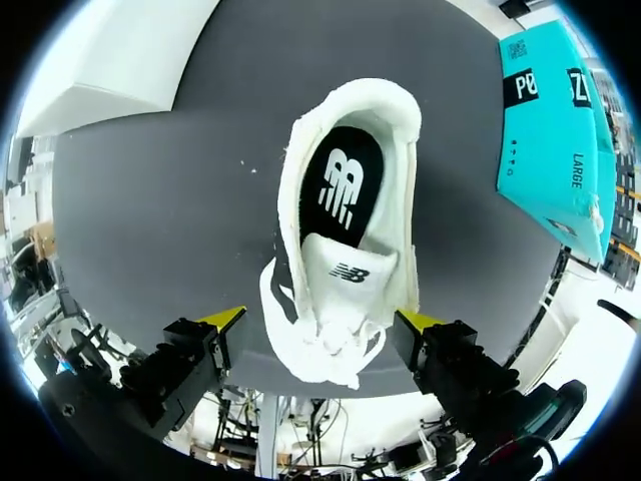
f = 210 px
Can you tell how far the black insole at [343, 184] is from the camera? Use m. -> about 0.157 m
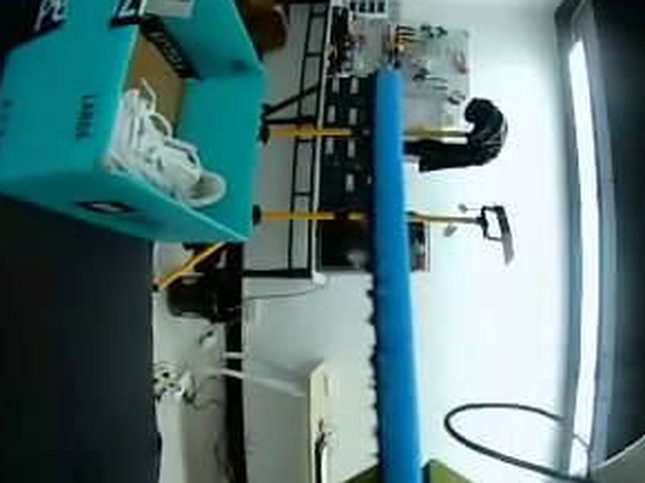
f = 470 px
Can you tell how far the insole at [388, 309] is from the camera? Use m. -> about 0.085 m
